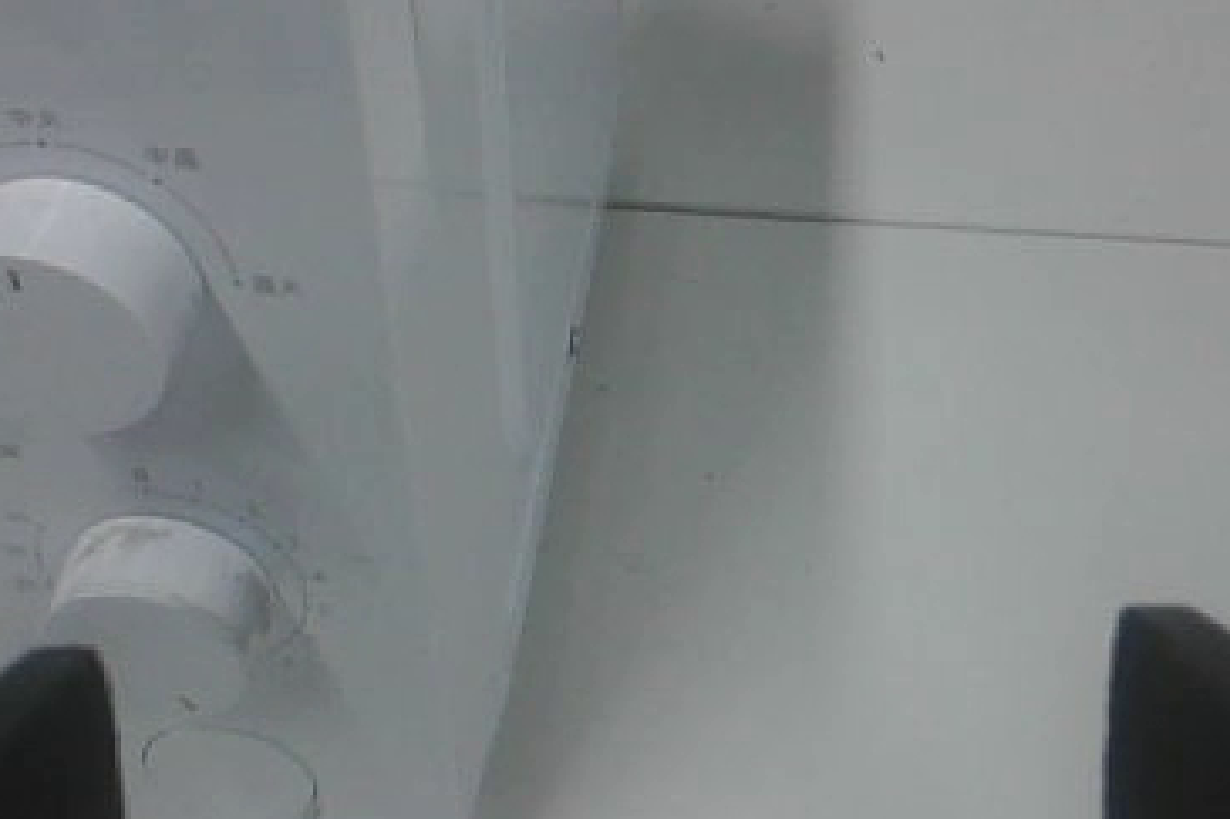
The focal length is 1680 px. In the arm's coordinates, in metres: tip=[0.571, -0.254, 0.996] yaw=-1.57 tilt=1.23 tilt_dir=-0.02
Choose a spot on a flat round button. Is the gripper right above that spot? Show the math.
Flat round button: pixel (234, 776)
Spot straight below the gripper: below the image
Error right in the image ~ -0.055 m
Error up in the image ~ 0.125 m
Image right, in the arm's axes = (cos(yaw), sin(yaw)) = (cos(-1.57), sin(-1.57)) = (0.001, -1.000)
Image up, in the arm's axes = (-sin(yaw), cos(yaw)) = (1.000, 0.001)
Move = error right * image right + error up * image up = -0.055 * (0.001, -1.000) + 0.125 * (1.000, 0.001) = (0.125, 0.055) m
Goal = tip + move = (0.571, -0.254) + (0.125, 0.055) = (0.696, -0.199) m
Length of the move = sqrt(0.125**2 + 0.055**2) = 0.137 m
Lined up (within 0.02 m)? 0.137 >= 0.02, so no
